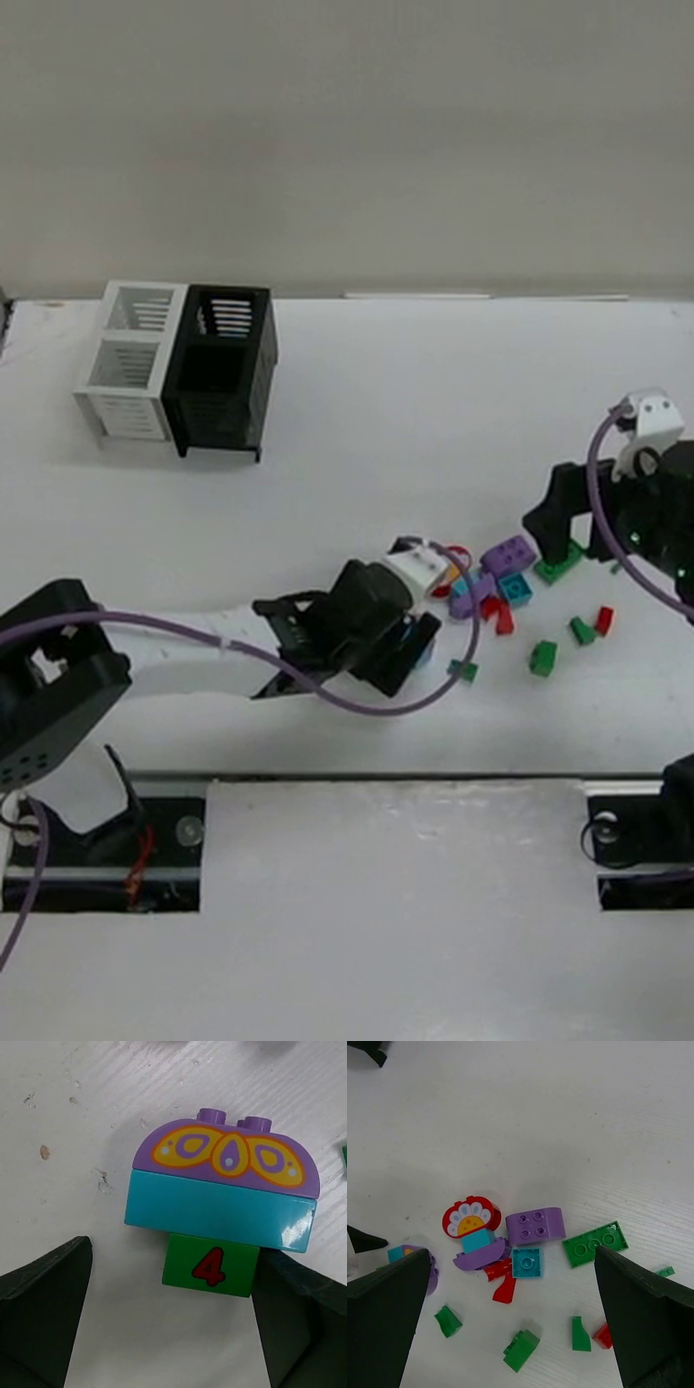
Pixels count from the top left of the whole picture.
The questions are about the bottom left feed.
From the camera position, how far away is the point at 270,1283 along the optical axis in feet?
0.369

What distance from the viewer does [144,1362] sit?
0.165 meters

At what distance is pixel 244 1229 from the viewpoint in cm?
11.6

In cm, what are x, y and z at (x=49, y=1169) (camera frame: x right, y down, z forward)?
(-5.2, -1.9, 14.8)

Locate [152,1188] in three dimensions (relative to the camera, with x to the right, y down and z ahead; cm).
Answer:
(-0.7, -0.8, 11.5)

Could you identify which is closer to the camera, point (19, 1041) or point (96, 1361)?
point (19, 1041)

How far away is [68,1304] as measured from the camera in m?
0.128

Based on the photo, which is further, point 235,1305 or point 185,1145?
point 235,1305

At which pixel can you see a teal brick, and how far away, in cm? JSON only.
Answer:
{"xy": [218, 1210], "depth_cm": 11.5}

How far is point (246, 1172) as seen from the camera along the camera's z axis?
0.112 metres

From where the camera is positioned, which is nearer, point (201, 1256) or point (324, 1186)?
point (201, 1256)

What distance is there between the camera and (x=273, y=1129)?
143mm

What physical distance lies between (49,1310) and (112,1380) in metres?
0.076

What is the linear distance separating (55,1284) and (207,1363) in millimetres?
87

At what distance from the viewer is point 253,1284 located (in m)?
0.133

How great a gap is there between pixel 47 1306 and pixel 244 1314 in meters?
0.089

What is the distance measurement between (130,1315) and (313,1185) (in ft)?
0.320

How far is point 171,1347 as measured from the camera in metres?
0.163

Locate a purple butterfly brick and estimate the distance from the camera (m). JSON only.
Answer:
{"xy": [229, 1153], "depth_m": 0.112}
